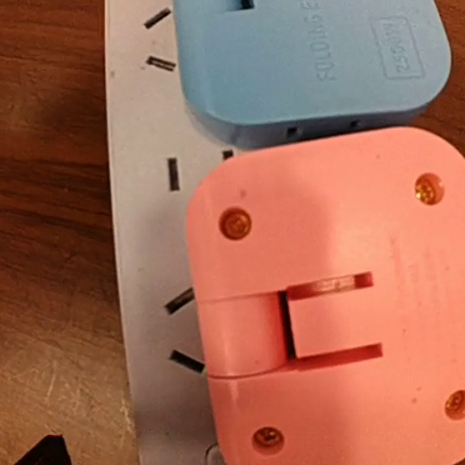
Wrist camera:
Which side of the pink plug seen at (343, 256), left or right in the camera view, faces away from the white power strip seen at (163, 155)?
right
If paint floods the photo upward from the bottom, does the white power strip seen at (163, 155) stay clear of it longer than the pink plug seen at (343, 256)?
yes
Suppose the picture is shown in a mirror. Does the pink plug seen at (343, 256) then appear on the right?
no
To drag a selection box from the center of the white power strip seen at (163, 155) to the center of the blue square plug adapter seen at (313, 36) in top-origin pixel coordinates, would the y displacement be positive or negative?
negative
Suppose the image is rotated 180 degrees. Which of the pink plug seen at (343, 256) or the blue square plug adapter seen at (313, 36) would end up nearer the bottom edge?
the blue square plug adapter
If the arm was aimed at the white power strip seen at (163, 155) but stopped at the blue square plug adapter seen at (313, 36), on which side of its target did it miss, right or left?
right
